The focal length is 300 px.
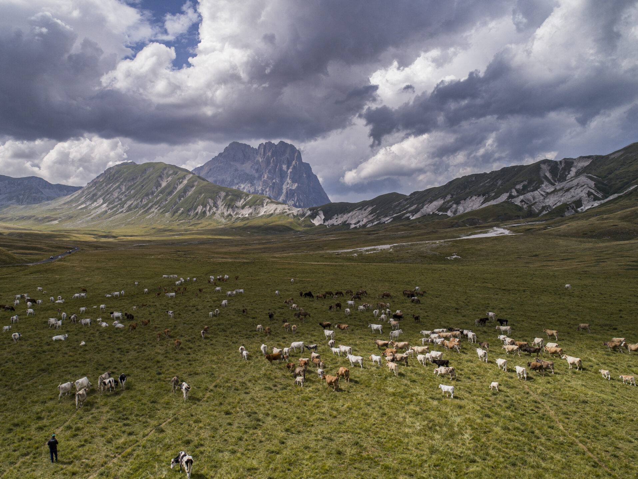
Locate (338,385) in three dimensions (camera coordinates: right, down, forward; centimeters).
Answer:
(133, 1097, 2273)

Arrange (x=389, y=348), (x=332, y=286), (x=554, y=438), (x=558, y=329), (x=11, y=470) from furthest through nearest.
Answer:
(x=332, y=286) → (x=558, y=329) → (x=389, y=348) → (x=554, y=438) → (x=11, y=470)

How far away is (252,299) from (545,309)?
42709 mm

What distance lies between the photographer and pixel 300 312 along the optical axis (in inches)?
1608

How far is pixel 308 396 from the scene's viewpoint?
2130 centimetres

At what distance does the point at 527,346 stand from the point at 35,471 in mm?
37036

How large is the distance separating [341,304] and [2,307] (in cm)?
4783

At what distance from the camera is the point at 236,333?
3380cm

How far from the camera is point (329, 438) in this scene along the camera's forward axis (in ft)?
55.6

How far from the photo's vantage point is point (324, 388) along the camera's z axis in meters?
22.5

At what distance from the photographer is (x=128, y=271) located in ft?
239

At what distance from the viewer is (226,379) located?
2311 cm

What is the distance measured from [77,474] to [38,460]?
269 centimetres

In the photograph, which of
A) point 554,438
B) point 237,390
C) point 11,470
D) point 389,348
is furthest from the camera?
point 389,348

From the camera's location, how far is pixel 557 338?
33818 millimetres

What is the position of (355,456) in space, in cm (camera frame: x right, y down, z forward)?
(174, 1115, 1566)

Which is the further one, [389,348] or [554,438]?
[389,348]

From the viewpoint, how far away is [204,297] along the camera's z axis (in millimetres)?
49536

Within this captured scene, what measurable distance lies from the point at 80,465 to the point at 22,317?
33.9 m

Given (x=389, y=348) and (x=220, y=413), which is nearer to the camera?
(x=220, y=413)

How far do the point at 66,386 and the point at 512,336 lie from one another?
4150 centimetres

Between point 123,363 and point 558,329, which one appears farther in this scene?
point 558,329

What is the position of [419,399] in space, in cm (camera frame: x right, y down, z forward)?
(664, 1090, 2120)
